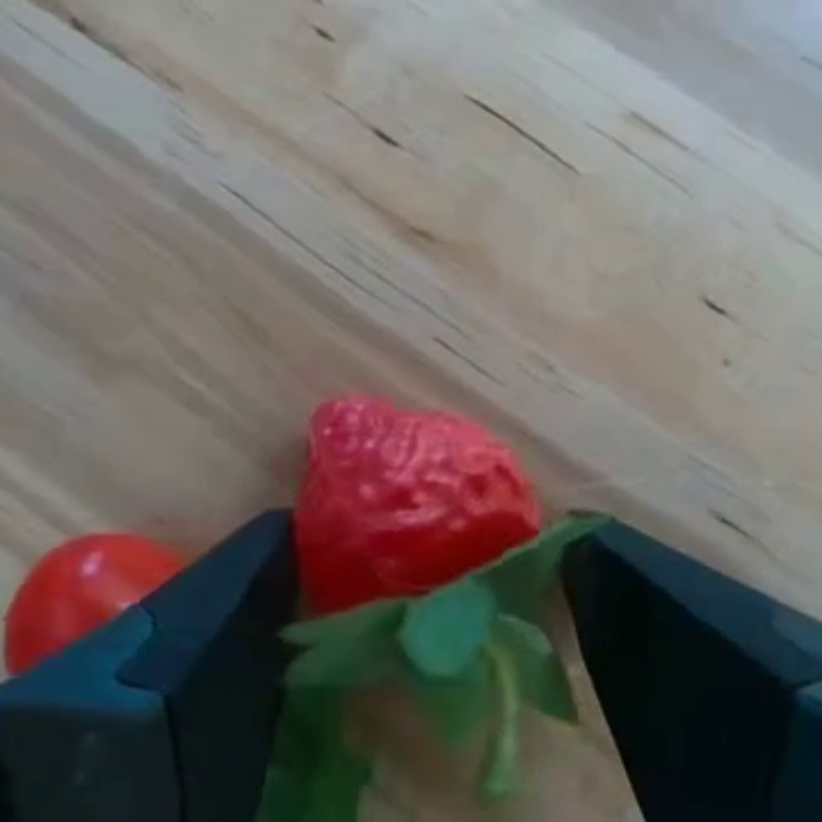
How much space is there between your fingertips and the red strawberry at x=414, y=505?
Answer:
About 16 millimetres.
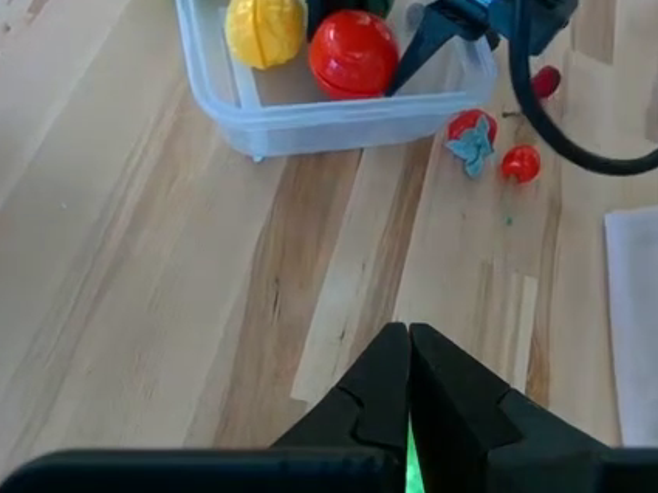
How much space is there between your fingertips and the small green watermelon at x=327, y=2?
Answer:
About 277 millimetres.
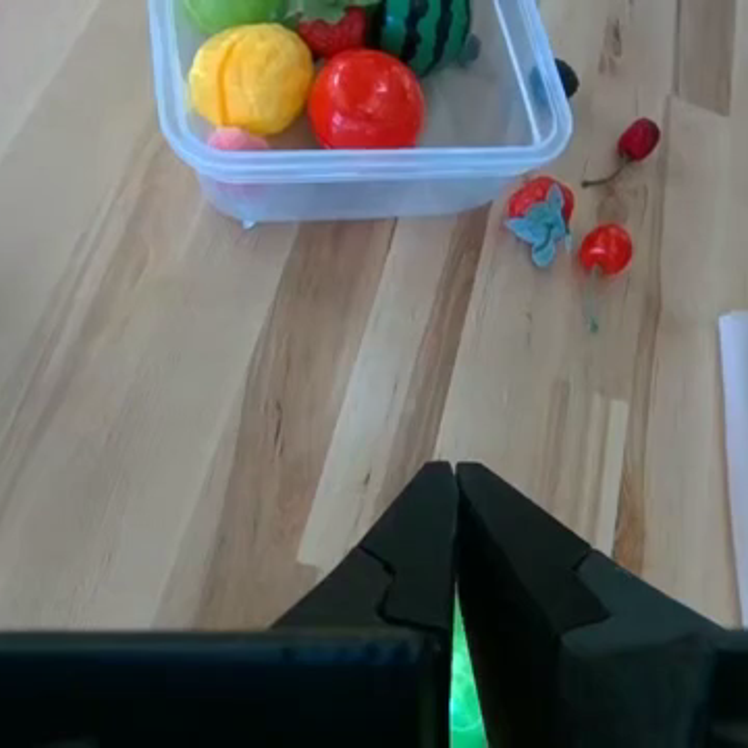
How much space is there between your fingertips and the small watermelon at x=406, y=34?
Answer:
About 291 millimetres.
